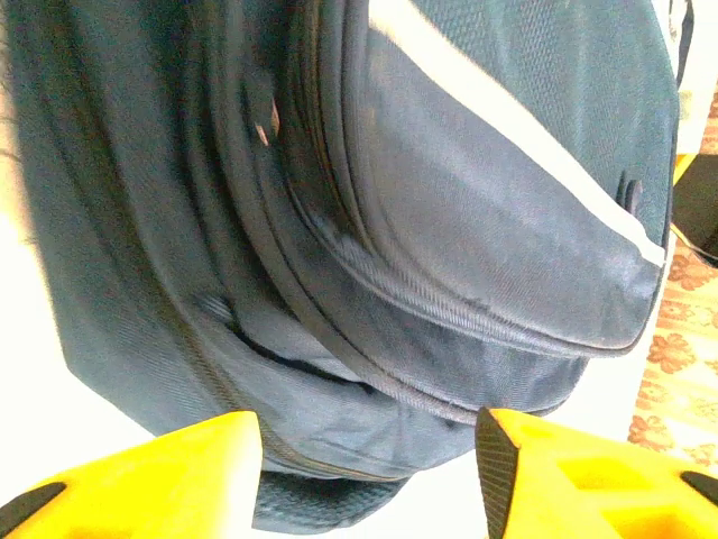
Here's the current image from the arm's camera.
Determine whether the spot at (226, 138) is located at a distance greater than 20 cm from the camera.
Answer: nope
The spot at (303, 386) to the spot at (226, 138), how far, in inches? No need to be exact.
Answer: approx. 3 in
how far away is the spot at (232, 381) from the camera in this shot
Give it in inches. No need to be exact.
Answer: approx. 6 in
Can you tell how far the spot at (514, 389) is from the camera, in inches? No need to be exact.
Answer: approx. 8 in
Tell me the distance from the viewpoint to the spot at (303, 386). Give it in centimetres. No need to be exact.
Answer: approx. 15 cm
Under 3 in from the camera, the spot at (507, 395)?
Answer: nope
